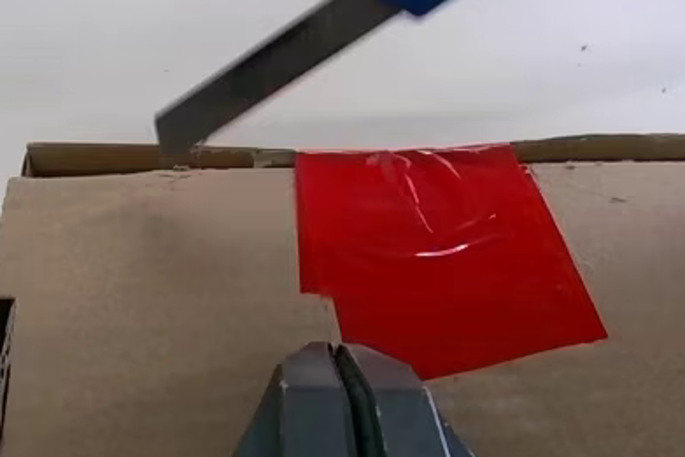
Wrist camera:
Which half of the photo could you skip when looking for the box at x=668, y=454, right or left? -> left
Relative to the box at x=668, y=454, is the camera's pointing error a leftward one? -> yes
